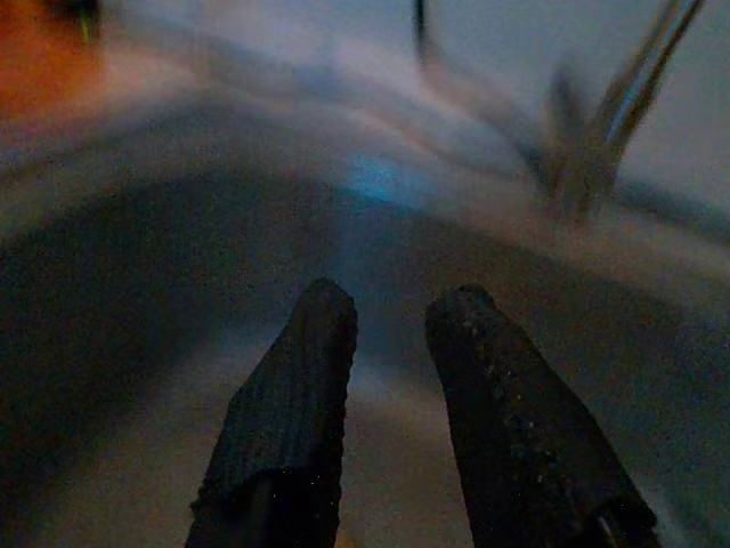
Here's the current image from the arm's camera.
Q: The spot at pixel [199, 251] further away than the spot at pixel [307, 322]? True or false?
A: true
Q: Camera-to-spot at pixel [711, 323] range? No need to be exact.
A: Maybe 251 mm.
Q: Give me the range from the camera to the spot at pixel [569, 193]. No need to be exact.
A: I'd estimate 276 mm.
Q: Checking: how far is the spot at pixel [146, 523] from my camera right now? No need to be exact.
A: That's 255 mm.
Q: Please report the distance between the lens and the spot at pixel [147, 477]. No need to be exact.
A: It's 271 mm away.
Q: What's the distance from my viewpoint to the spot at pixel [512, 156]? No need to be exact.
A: 313 mm, roughly.
